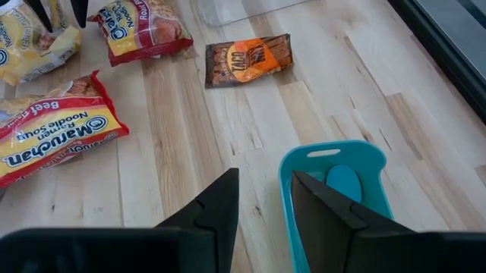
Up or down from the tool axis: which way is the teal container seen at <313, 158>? down
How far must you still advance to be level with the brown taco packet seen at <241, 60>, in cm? about 27 centimetres
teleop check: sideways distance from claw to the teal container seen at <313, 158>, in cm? right: 6 centimetres
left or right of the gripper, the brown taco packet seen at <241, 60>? left
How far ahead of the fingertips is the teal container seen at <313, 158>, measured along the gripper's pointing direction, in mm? about 139 millimetres
